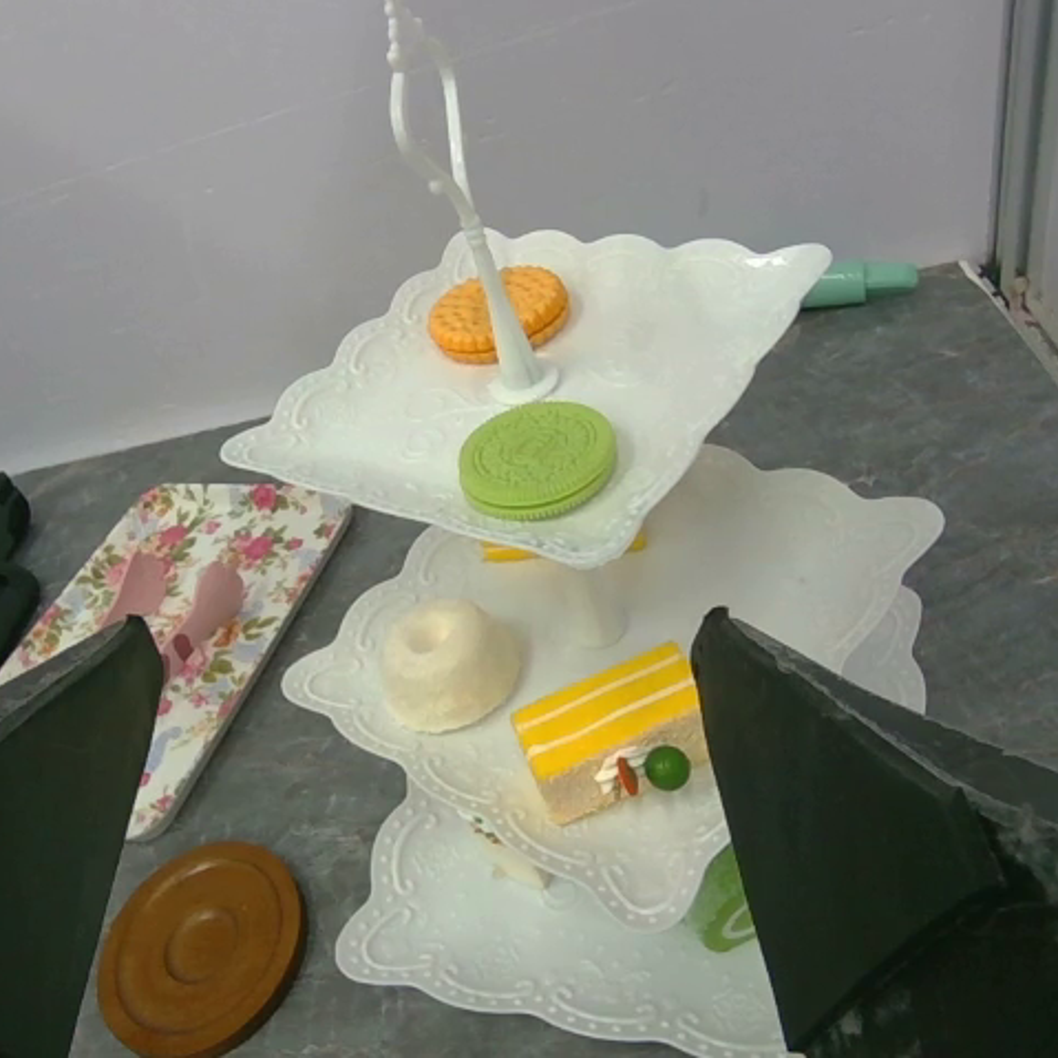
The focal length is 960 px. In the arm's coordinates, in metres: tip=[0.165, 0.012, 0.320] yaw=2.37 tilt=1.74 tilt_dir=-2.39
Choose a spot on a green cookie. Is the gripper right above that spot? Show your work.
Green cookie: at (537, 458)
Where the gripper would land: below the picture
Gap right in the picture: about 0.013 m
Gap up in the picture: about 0.110 m
Picture right, in the arm's axes = (cos(yaw), sin(yaw)) = (cos(2.37), sin(2.37)) = (-0.717, 0.697)
Picture up, in the arm's axes = (-sin(yaw), cos(yaw)) = (-0.697, -0.717)
Move = gap right * picture right + gap up * picture up = 0.013 * (-0.717, 0.697) + 0.110 * (-0.697, -0.717) = (-0.086, -0.070) m
Target = tip + move = (0.165, 0.012) + (-0.086, -0.070) = (0.079, -0.058) m
Distance to move = sqrt((-0.086)^2 + (-0.070)^2) = 0.111 m
Lined up (within 0.02 m)? 0.111 >= 0.02, so no
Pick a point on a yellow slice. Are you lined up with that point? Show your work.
Yellow slice: at (608, 727)
Where the gripper would land: below the picture
Gap right in the picture: about 0.010 m
Gap up in the picture: about 0.093 m
Picture right, in the arm's axes = (cos(yaw), sin(yaw)) = (cos(2.37), sin(2.37)) = (-0.717, 0.697)
Picture up, in the arm's axes = (-sin(yaw), cos(yaw)) = (-0.697, -0.717)
Move = gap right * picture right + gap up * picture up = 0.010 * (-0.717, 0.697) + 0.093 * (-0.697, -0.717) = (-0.072, -0.060) m
Target = tip + move = (0.165, 0.012) + (-0.072, -0.060) = (0.093, -0.048) m
Distance to move = sqrt((-0.072)^2 + (-0.060)^2) = 0.094 m
Lined up (within 0.02 m)? 0.094 >= 0.02, so no
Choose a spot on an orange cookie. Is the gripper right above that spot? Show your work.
Orange cookie: at (460, 323)
Where the gripper would land: below the picture
Gap right in the picture: about -0.007 m
Gap up in the picture: about 0.187 m
Picture right, in the arm's axes = (cos(yaw), sin(yaw)) = (cos(2.37), sin(2.37)) = (-0.717, 0.697)
Picture up, in the arm's axes = (-sin(yaw), cos(yaw)) = (-0.697, -0.717)
Move = gap right * picture right + gap up * picture up = -0.007 * (-0.717, 0.697) + 0.187 * (-0.697, -0.717) = (-0.125, -0.139) m
Target = tip + move = (0.165, 0.012) + (-0.125, -0.139) = (0.040, -0.127) m
Distance to move = sqrt((-0.125)^2 + (-0.139)^2) = 0.187 m
Lined up (within 0.02 m)? 0.187 >= 0.02, so no
